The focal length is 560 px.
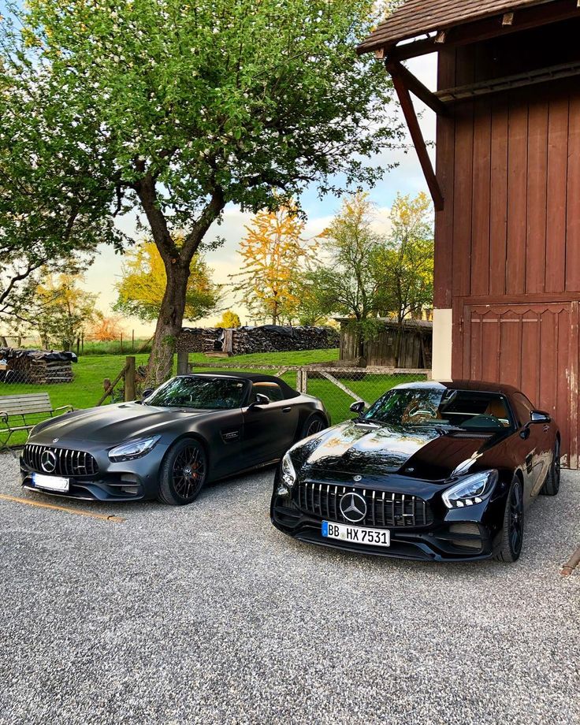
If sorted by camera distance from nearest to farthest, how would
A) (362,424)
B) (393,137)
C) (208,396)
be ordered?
1. (362,424)
2. (208,396)
3. (393,137)

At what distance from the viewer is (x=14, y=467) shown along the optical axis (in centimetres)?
766

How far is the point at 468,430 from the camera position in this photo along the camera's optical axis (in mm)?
5008

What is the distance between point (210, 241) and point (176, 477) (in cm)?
1112

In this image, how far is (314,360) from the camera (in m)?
22.6

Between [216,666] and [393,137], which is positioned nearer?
[216,666]

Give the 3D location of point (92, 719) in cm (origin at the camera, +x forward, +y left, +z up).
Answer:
(242, 85, -154)

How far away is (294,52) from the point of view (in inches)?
406

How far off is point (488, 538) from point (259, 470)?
4.08 metres

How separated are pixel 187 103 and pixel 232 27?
1.59m

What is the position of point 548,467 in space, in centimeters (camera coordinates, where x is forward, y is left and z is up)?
(596, -274, -112)

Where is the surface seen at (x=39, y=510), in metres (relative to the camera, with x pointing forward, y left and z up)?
(5.63, 2.52, -1.48)

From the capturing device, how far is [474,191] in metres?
9.07

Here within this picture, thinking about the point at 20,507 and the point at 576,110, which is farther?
the point at 576,110

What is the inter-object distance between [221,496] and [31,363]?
16.2 metres

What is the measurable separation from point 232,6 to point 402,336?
1355 centimetres

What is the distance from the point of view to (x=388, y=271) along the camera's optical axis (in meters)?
19.2

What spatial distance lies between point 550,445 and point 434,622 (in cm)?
345

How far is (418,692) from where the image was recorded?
2609 mm

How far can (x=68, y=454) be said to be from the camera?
558 cm

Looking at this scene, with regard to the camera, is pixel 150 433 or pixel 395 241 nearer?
pixel 150 433

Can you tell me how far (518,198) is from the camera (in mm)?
8672

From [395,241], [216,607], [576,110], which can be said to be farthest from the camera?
[395,241]
